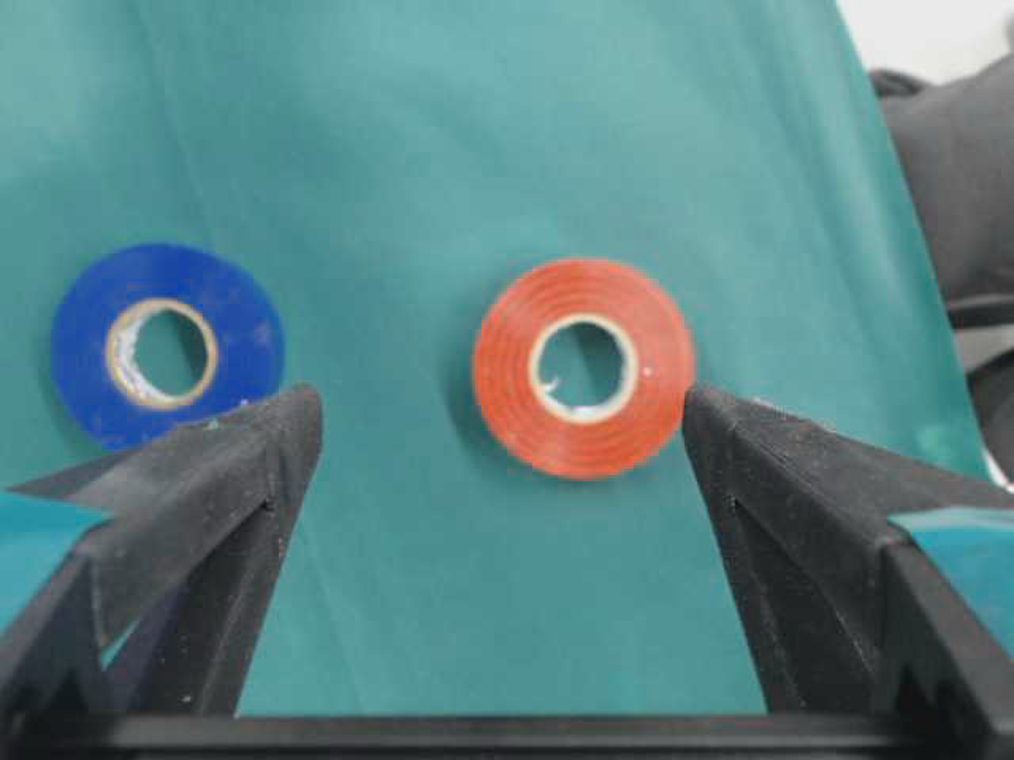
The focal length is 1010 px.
Operator: will need to grip the red tape, how wide is it
Robot: Measured across, the red tape comes to 75 millimetres.
